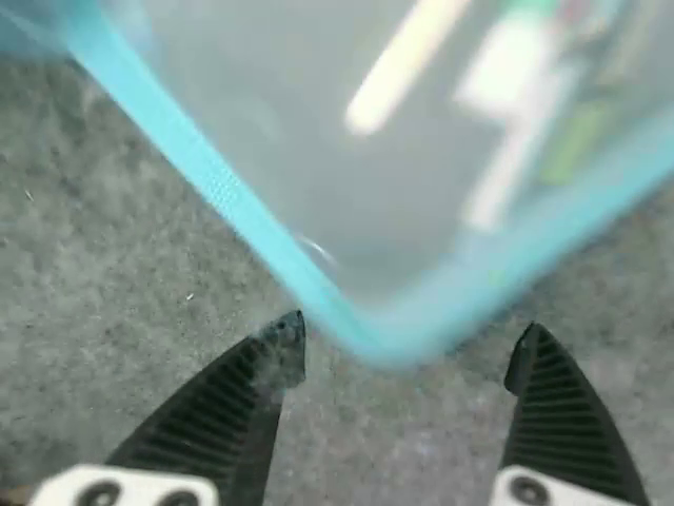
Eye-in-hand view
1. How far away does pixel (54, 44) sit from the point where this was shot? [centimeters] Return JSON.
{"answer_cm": 14.5}
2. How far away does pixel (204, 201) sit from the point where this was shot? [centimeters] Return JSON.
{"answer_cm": 16.4}
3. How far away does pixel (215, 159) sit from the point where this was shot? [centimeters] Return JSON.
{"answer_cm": 15.9}
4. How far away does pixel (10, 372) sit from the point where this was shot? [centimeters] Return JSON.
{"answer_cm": 18.1}
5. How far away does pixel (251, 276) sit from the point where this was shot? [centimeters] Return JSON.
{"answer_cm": 17.4}
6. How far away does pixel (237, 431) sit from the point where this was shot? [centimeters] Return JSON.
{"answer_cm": 9.0}
